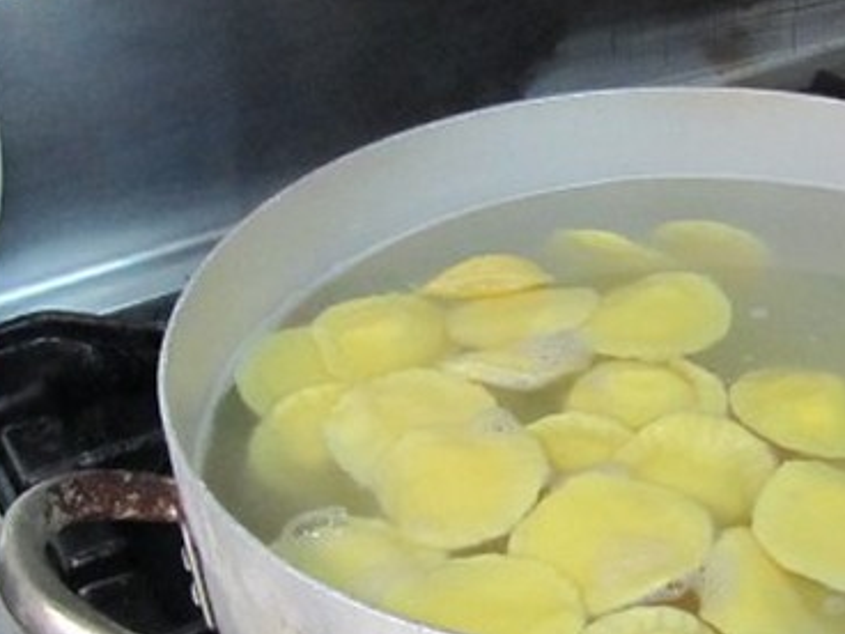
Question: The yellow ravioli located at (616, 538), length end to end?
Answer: Approximately 5.9 centimeters

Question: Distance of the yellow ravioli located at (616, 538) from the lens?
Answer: Approximately 74.5 centimeters

